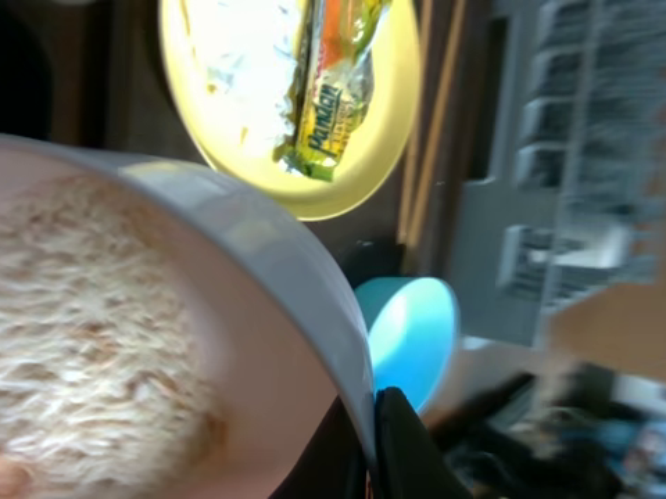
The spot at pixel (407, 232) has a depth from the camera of 377 millimetres.
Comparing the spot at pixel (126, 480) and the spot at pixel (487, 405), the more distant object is the spot at pixel (487, 405).
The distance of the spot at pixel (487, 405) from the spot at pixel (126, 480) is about 540 millimetres.
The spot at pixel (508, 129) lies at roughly 391 millimetres from the camera.
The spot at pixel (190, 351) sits 139 millimetres from the camera.
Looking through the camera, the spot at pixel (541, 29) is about 366 millimetres away.
